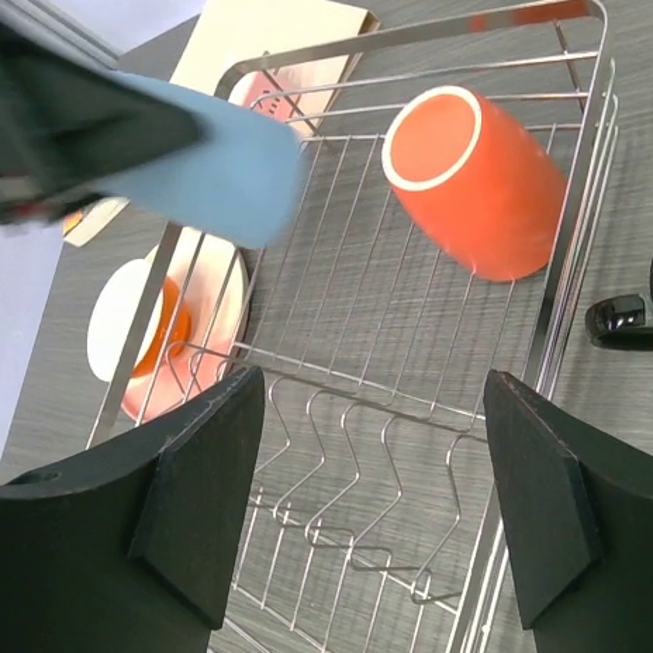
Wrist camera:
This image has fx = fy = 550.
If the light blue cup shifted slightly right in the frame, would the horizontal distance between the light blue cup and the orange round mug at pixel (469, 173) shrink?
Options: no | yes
yes

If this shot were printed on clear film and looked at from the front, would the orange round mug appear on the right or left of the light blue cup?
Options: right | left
right

